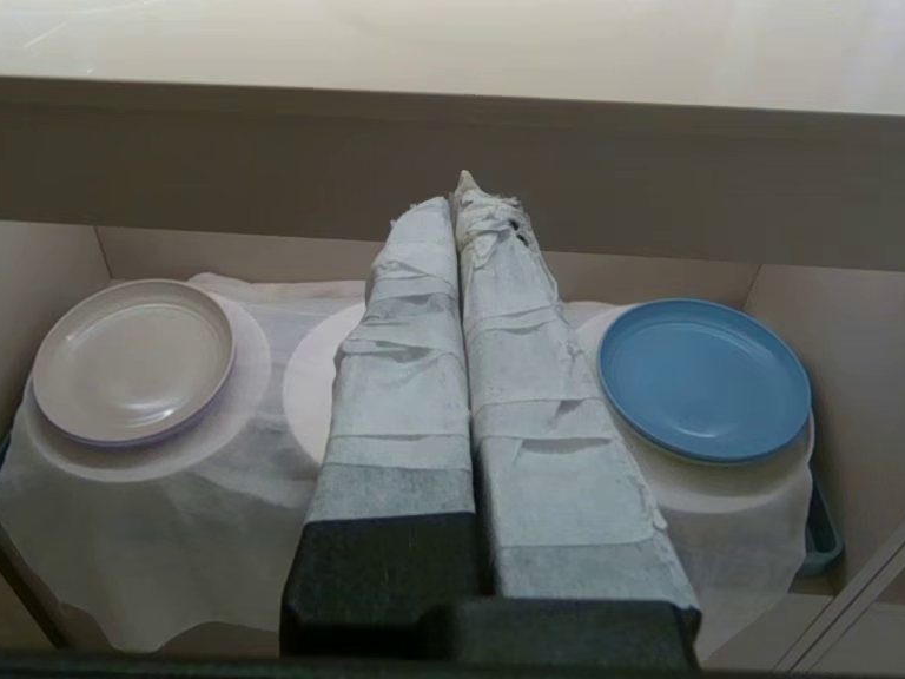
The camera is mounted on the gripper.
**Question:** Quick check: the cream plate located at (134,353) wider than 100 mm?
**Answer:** yes

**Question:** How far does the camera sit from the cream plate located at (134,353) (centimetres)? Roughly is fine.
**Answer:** It's 76 cm away.

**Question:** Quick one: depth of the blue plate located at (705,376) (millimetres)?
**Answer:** The blue plate located at (705,376) sits about 740 mm away.

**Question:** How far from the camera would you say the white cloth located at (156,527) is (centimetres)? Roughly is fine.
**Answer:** The white cloth located at (156,527) sits about 67 cm away.

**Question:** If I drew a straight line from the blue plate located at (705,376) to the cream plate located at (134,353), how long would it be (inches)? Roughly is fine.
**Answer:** That's roughly 22 in.

